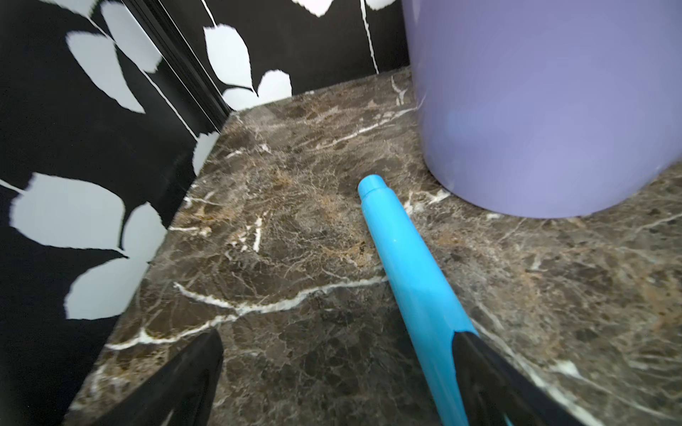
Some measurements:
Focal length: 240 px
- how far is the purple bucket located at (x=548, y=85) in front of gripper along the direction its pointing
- 5.8 cm
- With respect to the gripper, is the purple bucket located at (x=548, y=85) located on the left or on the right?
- right
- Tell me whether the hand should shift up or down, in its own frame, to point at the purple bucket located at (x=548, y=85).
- up
